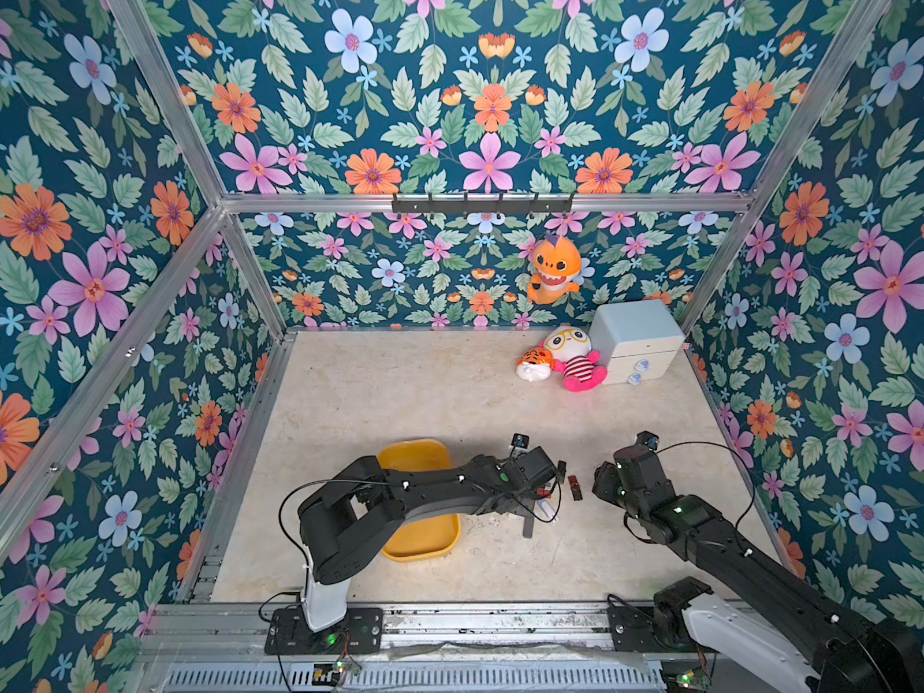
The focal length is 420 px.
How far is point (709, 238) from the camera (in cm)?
104.2
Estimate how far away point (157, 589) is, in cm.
79.0
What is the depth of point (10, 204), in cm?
54.0
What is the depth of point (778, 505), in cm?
91.8
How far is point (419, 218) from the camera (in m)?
1.003
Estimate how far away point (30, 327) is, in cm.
56.3
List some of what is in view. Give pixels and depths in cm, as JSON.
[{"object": "white mini drawer cabinet", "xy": [638, 341], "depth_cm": 101.5}, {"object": "white pink striped plush doll", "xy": [568, 348], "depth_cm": 109.3}, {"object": "orange dinosaur plush toy", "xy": [556, 261], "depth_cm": 98.3}, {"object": "small tiger plush toy", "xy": [536, 363], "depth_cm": 107.3}]
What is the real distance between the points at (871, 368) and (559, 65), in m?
0.747
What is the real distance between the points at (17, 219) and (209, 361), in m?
0.455
